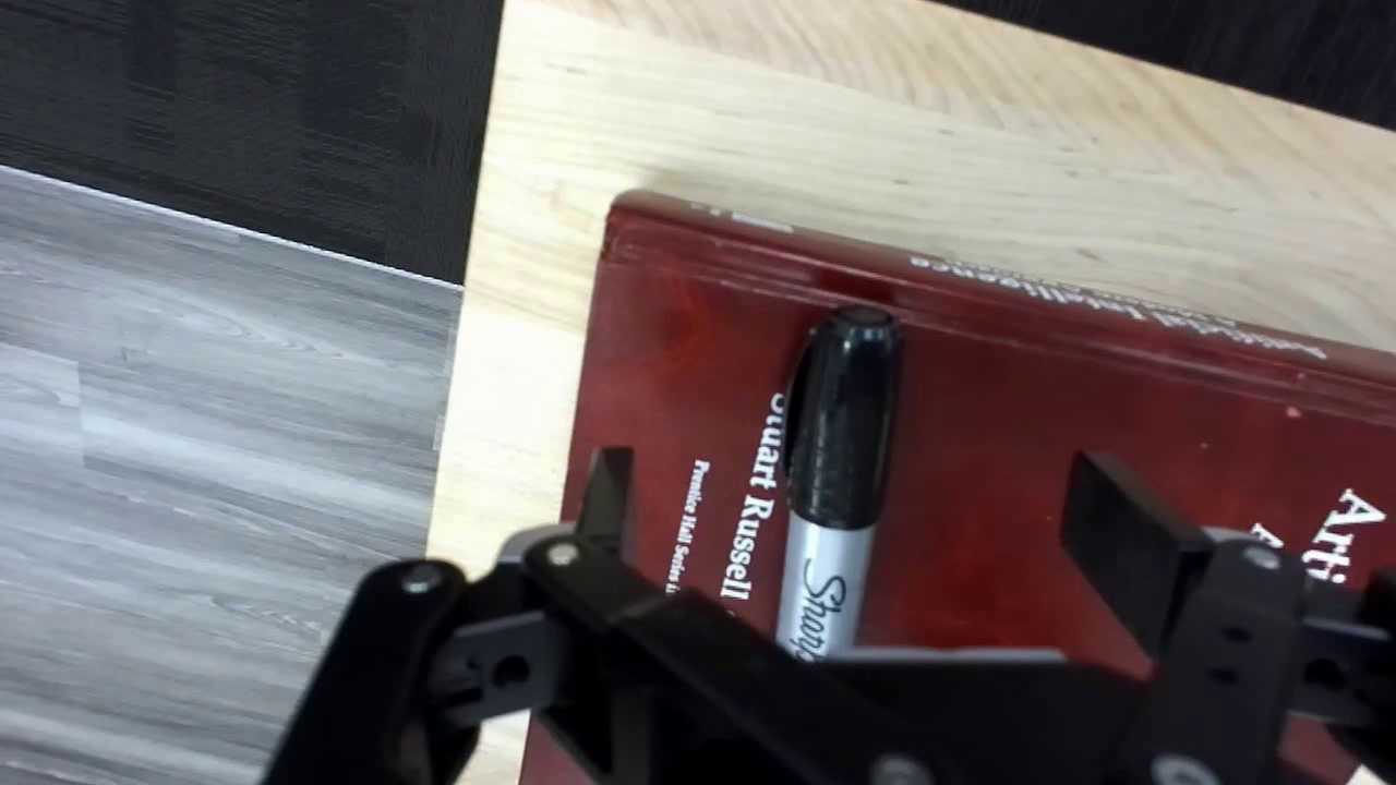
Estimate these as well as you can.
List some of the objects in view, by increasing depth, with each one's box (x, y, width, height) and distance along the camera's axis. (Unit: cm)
- black Sharpie marker: [777, 306, 125, 355], 17.9 cm
- red hardcover book: [562, 192, 834, 482], 19.3 cm

